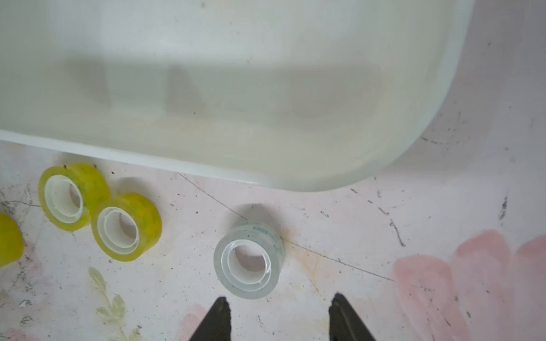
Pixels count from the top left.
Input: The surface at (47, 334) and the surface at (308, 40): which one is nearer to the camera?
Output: the surface at (308, 40)
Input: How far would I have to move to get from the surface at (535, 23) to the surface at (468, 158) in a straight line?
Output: 7.0 centimeters
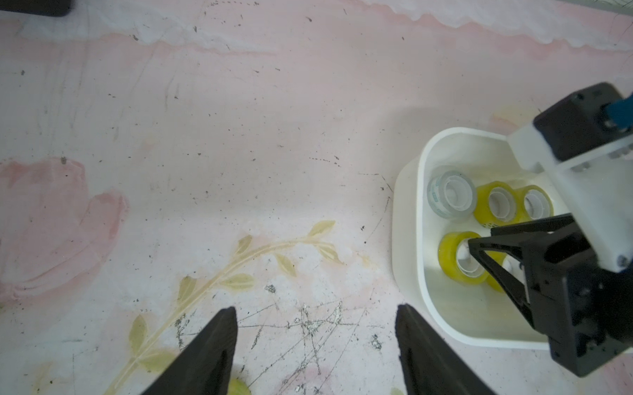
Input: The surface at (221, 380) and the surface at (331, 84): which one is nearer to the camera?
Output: the surface at (221, 380)
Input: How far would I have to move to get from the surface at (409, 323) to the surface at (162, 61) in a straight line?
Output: 29.2 centimeters
